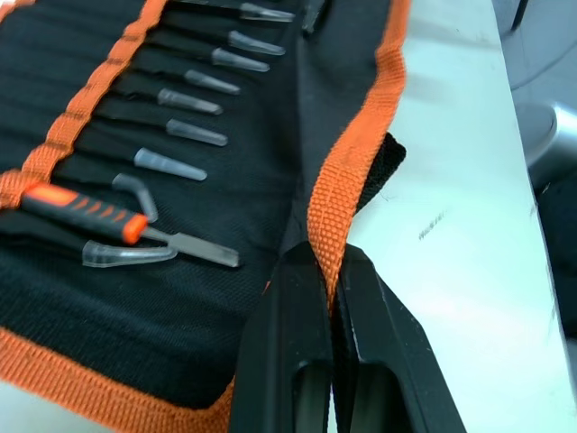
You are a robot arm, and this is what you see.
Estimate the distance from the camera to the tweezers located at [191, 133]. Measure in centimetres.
14.1 cm
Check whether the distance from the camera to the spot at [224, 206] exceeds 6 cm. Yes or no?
Yes
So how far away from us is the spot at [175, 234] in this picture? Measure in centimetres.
11.8 cm
